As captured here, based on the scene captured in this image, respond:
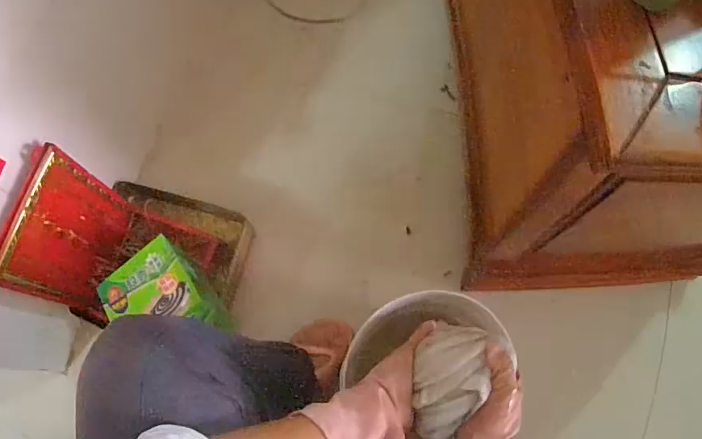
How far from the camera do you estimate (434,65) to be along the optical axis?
2.975 feet

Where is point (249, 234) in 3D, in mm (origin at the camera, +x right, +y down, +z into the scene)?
(-160, 24, 769)

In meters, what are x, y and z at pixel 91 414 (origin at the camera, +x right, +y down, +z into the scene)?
(-0.195, 0.161, 0.329)

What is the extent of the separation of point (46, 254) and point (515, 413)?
2.080 ft

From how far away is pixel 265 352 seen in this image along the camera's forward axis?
573 mm

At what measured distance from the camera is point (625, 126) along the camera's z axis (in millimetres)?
274

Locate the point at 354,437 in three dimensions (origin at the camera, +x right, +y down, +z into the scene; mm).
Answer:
(12, 193, 411)

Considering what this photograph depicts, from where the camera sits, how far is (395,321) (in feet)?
1.859

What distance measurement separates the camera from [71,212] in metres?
0.633

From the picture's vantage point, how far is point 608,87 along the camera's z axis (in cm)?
28.1

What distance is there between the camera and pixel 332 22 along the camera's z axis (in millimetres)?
863

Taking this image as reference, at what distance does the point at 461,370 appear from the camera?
0.462 m

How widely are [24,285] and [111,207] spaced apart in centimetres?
20.1

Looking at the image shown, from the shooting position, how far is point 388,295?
2.588 feet
